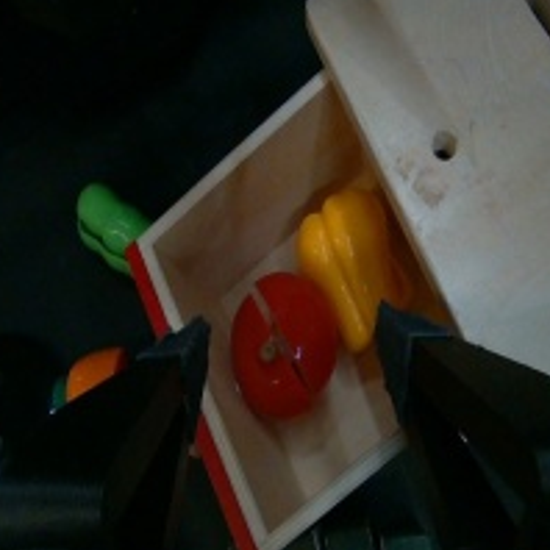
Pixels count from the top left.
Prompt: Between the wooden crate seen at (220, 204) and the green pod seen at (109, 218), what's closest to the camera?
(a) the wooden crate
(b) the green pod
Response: a

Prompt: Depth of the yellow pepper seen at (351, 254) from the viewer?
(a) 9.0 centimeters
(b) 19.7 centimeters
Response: b

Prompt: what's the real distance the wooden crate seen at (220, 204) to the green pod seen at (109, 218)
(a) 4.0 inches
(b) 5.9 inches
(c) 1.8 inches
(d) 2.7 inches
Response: a

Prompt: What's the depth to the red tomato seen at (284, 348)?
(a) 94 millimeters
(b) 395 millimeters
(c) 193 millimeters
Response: c

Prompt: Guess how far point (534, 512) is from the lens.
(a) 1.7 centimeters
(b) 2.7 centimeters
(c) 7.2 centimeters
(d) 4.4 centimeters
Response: c

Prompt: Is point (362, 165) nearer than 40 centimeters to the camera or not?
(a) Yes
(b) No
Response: a

